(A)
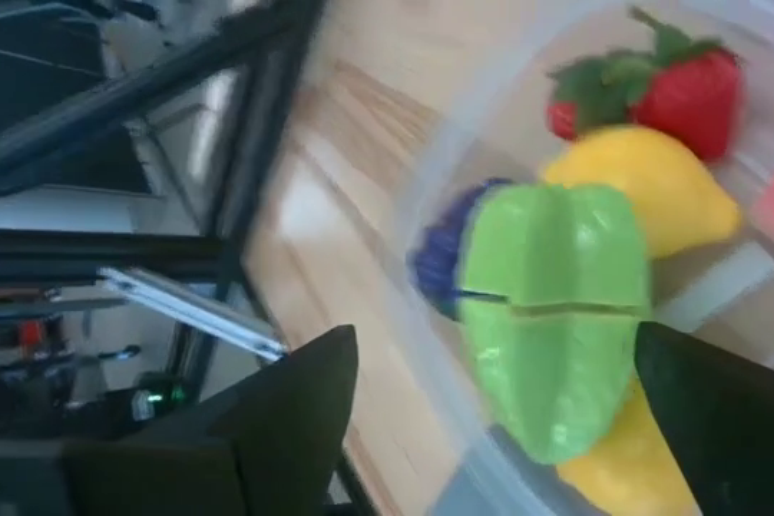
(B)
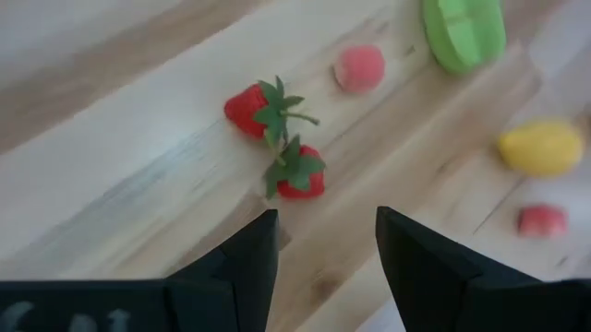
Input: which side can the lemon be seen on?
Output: right
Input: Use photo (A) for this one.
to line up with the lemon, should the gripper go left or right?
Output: right
